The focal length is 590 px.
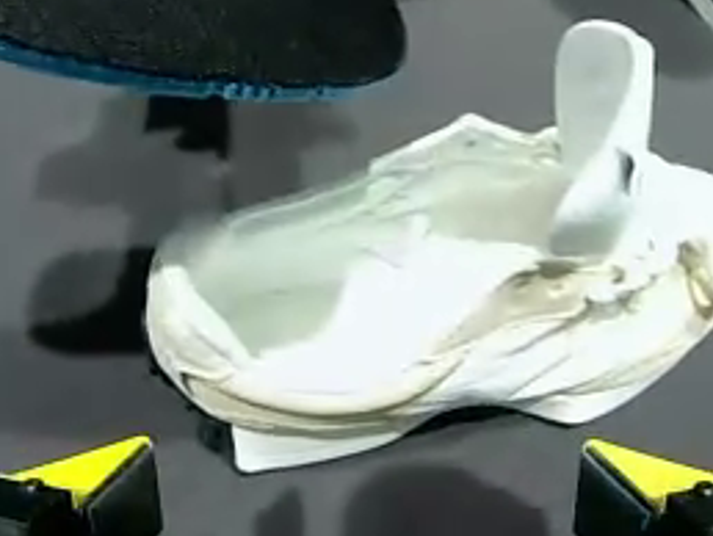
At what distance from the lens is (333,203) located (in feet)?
0.665

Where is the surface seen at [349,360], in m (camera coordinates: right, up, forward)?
(-0.002, -0.030, 0.189)

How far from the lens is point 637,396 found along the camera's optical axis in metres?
0.265

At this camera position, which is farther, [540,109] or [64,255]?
[540,109]

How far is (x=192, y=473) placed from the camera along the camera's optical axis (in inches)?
9.86

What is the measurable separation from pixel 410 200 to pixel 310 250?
3.8 centimetres

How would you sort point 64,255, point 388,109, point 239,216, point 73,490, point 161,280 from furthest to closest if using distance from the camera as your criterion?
point 388,109
point 64,255
point 239,216
point 161,280
point 73,490

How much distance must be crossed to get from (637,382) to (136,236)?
0.872ft

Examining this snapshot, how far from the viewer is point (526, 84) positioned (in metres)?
0.358

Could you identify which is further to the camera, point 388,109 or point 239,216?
point 388,109

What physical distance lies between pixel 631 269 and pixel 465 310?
67mm

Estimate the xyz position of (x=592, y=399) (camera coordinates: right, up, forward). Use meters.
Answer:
(0.106, -0.060, 0.245)

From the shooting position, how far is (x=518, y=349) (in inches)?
7.76

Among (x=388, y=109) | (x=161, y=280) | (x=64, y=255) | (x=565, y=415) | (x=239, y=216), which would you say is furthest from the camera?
(x=388, y=109)

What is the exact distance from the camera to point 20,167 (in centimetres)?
32.8

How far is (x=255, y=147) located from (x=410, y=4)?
167mm

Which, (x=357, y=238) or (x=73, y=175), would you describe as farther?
(x=73, y=175)

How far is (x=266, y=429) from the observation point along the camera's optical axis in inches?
8.75

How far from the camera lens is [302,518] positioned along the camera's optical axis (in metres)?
0.242

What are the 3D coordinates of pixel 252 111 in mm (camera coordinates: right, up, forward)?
(-64, 95, 345)

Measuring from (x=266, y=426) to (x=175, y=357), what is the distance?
5.4 cm

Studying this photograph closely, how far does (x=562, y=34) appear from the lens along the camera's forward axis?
1.260ft

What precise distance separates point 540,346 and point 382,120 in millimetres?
188
